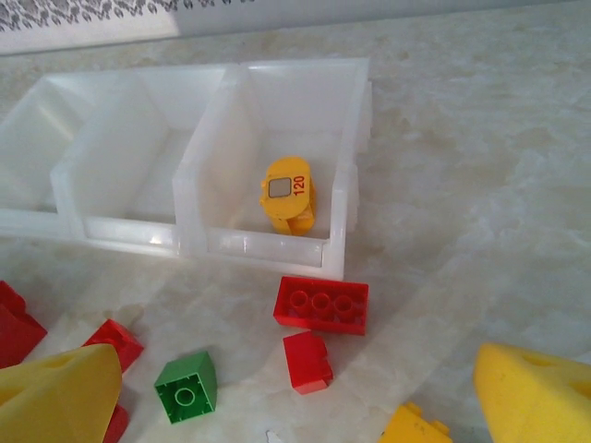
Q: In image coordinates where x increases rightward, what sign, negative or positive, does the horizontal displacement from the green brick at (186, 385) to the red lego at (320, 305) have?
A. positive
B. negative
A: A
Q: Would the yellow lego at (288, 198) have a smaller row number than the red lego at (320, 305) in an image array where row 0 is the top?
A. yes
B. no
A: A
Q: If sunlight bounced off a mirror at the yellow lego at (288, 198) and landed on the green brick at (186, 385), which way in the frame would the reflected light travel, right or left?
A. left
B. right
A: A
